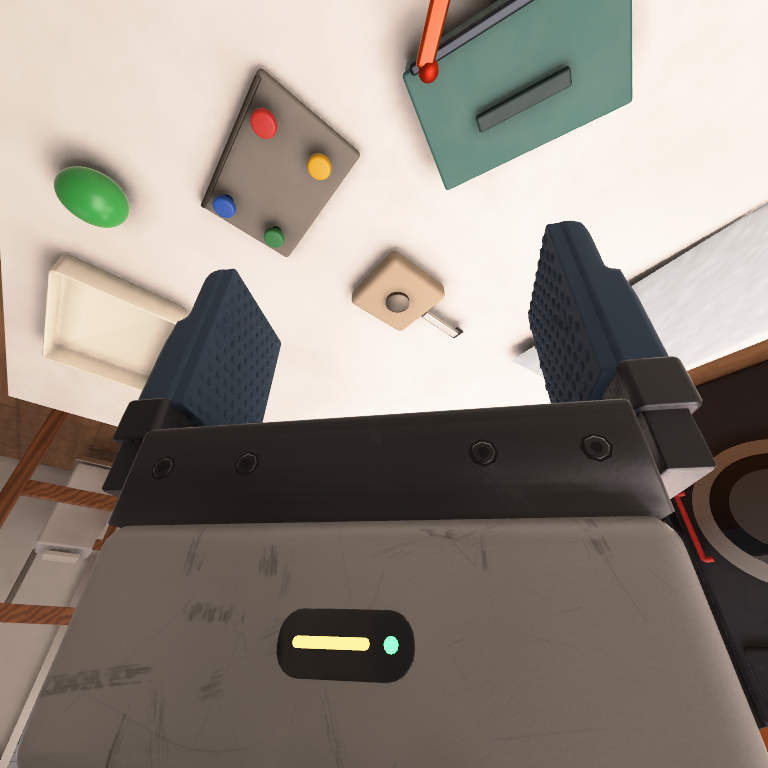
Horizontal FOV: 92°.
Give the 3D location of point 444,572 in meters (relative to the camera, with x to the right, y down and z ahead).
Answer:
(0.009, 0.027, 0.053)

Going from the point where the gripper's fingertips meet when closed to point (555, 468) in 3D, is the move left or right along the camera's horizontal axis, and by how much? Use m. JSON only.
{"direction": "right", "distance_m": 0.025}

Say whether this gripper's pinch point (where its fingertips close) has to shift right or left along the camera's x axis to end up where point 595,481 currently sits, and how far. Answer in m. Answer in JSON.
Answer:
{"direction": "right", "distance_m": 0.030}

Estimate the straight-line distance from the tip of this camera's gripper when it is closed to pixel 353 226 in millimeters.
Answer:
534

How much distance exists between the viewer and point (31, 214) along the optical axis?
60.6 centimetres

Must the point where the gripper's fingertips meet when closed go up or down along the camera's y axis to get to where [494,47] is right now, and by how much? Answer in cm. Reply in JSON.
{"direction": "up", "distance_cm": 31.6}

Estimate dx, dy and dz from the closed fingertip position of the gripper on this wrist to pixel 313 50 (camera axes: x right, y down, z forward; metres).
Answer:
(-0.084, -0.355, 0.301)

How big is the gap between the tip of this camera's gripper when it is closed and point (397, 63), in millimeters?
464

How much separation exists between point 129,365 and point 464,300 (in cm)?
83.0

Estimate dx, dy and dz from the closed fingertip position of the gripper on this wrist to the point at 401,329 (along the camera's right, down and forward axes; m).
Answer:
(0.033, -0.080, 0.625)

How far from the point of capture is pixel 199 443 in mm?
74

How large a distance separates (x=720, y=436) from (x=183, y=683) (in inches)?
108.54

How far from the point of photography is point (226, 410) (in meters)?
0.108

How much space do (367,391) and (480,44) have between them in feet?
2.424

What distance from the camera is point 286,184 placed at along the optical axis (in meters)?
0.543

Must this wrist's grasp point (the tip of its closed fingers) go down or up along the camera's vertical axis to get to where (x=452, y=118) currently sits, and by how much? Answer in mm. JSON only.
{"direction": "up", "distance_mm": 279}

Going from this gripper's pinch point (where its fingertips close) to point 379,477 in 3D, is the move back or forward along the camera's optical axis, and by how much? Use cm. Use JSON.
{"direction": "back", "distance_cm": 6.4}

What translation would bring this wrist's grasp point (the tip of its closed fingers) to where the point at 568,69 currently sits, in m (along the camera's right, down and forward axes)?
(0.189, -0.295, 0.256)

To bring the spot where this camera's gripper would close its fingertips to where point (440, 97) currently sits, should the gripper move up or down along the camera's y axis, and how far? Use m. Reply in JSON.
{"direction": "up", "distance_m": 0.292}

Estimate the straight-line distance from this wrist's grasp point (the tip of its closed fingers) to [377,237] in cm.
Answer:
54.1
